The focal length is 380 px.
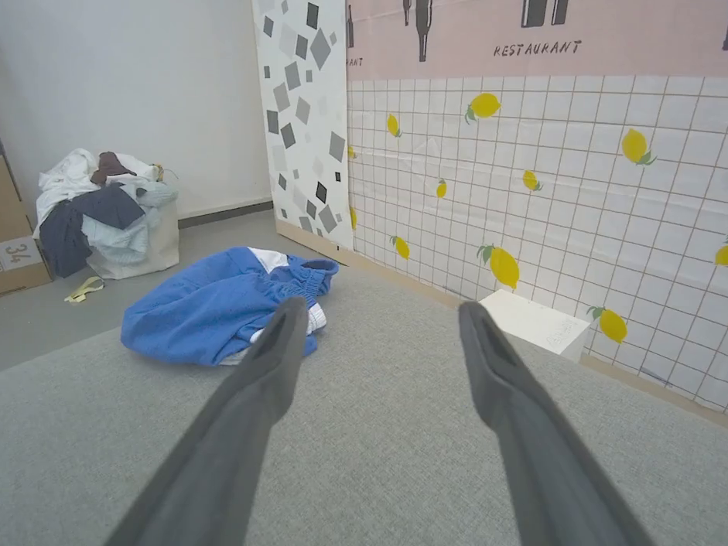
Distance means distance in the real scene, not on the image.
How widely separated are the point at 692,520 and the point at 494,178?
761 mm

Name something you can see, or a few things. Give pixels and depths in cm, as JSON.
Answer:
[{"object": "white-grid wall", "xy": [647, 230], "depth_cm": 67.7}]

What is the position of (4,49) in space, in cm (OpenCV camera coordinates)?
(-123.4, -77.0, 126.1)

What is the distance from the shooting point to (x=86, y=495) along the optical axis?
0.810 feet

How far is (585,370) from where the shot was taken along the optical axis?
0.353 m

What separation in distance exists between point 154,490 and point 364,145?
46.69 inches

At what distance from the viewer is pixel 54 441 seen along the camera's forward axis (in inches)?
11.48

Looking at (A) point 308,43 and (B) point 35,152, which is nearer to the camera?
(A) point 308,43

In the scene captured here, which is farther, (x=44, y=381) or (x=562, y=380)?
(x=44, y=381)

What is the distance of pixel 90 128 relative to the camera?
151.6 centimetres

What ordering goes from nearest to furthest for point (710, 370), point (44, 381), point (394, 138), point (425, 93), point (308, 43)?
point (44, 381) → point (710, 370) → point (425, 93) → point (394, 138) → point (308, 43)

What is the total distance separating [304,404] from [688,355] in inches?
29.45

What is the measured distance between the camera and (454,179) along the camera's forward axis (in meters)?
0.958

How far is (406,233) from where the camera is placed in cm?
115.3

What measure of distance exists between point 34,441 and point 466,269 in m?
0.912

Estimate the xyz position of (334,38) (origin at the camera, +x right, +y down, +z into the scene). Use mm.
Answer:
(-84, -688, 1113)

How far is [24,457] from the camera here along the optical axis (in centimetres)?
27.9

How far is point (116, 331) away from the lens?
43.8 cm
